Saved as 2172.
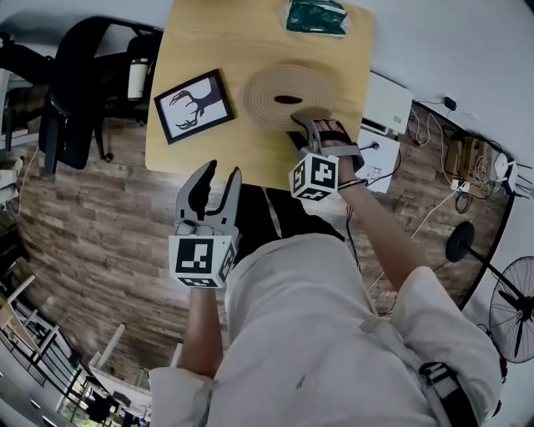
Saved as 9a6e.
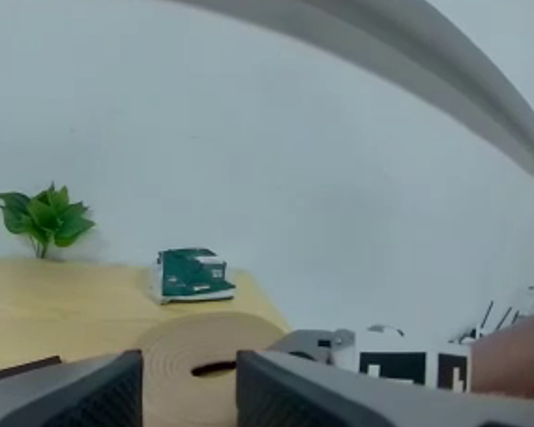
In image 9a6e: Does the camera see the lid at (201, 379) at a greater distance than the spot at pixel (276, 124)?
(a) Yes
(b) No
(b)
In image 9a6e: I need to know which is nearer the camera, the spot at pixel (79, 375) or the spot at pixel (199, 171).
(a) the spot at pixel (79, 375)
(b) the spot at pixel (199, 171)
(a)
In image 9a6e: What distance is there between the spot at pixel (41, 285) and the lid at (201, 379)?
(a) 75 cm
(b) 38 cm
(b)
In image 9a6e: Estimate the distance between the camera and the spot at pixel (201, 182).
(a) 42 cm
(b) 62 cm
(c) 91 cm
(b)
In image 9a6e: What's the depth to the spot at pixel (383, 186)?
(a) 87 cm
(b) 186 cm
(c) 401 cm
(a)
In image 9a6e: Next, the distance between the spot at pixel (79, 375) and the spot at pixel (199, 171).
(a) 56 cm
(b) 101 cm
(a)
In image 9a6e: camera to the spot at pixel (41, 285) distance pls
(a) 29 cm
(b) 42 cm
(b)
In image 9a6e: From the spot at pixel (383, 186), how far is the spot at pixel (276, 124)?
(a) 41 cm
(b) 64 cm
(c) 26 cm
(a)
